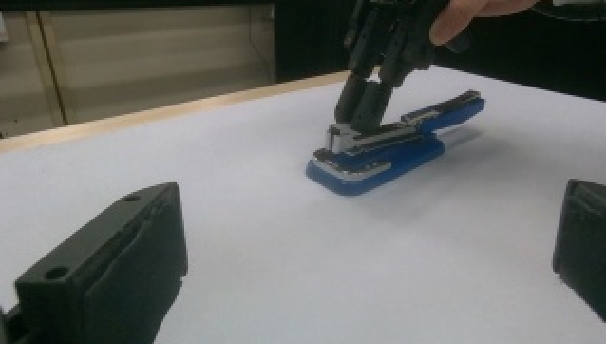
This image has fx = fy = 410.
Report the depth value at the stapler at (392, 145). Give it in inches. 13.5 in
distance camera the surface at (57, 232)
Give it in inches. 10.2 in
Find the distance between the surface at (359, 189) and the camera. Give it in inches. 12.1 in
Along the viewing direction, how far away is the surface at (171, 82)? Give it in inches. 60.9 in
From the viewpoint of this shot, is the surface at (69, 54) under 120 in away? yes
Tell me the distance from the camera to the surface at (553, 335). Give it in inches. 7.5 in
